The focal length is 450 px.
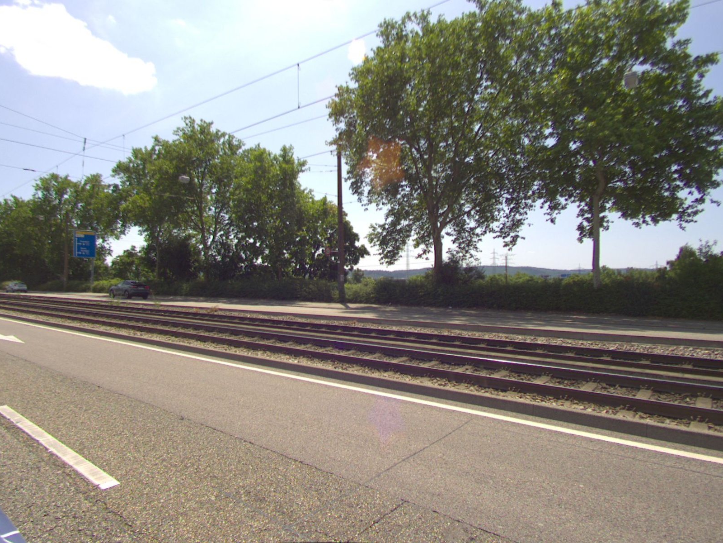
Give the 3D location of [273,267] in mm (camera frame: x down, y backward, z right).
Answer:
(-313, -37041, -7311)

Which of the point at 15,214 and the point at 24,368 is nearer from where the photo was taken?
the point at 24,368

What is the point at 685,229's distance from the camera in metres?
23.7

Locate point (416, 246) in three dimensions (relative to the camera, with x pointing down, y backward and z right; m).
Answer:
(-1.79, -33.95, 4.04)

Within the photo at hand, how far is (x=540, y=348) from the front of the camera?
1069 centimetres

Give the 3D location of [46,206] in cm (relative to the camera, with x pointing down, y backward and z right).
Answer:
(-918, -6258, -4582)

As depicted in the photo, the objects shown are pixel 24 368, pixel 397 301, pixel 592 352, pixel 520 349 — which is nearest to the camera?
pixel 24 368

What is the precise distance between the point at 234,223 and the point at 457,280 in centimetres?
2131

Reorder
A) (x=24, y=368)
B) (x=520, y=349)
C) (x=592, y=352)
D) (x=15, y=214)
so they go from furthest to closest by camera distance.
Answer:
(x=15, y=214) > (x=520, y=349) > (x=592, y=352) > (x=24, y=368)

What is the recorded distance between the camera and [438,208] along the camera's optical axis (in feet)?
101

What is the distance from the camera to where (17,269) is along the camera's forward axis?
234 feet

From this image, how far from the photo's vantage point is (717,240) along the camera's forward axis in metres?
21.2

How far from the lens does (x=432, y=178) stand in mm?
31942

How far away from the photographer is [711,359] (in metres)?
8.85

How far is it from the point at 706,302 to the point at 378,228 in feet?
61.5

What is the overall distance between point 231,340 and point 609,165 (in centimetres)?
2104

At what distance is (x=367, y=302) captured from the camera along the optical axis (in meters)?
30.5

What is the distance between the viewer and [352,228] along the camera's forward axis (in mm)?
46441

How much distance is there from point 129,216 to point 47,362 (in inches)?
1552

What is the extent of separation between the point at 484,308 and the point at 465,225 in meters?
6.58

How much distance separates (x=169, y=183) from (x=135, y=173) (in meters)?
12.4

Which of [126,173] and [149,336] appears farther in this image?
[126,173]

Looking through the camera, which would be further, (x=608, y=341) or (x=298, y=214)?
(x=298, y=214)
